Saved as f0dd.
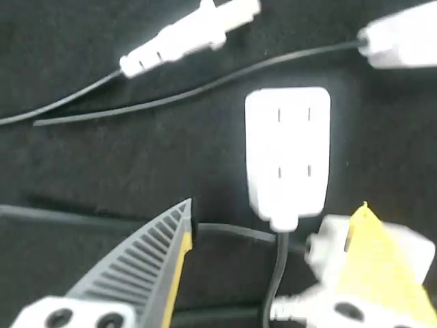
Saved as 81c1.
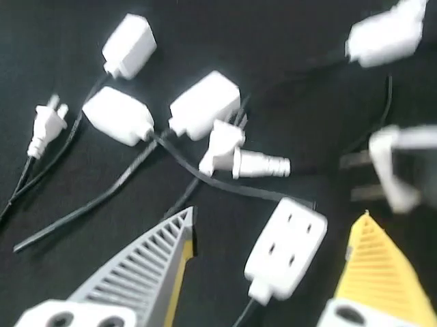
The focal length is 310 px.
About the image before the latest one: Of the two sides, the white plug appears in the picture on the right.
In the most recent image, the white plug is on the left.
